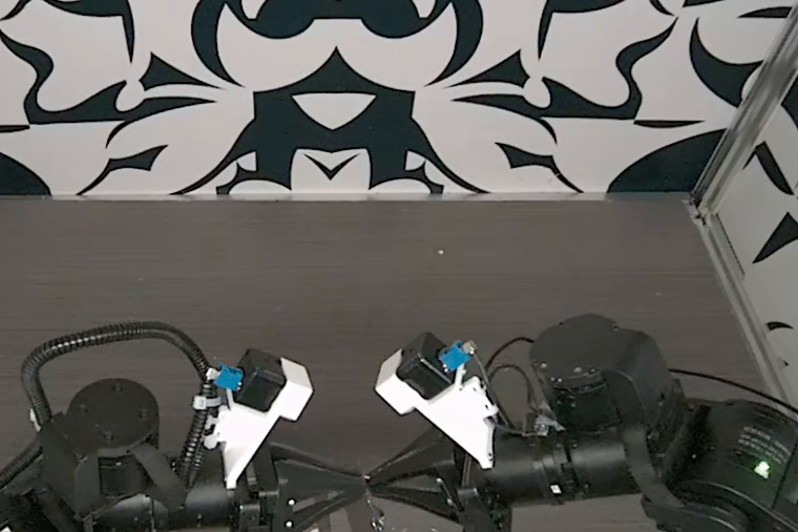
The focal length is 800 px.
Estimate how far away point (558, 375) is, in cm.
46.4
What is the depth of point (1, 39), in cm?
106.6
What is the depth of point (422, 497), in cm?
57.9
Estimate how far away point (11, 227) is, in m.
1.219
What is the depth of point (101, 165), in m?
1.227
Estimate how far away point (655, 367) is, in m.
0.460
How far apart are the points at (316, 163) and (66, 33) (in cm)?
40.8
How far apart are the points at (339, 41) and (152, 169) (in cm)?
35.9
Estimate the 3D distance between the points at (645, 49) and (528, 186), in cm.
26.6
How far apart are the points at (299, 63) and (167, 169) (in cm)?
27.4
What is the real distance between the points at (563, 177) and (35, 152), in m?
0.821
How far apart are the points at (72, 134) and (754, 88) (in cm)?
97.3
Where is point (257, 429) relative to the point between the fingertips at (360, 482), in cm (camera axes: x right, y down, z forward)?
-7.4, -5.2, -6.4
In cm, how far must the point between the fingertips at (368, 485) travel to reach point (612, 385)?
21.3
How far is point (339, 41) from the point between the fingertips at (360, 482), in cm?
66.9
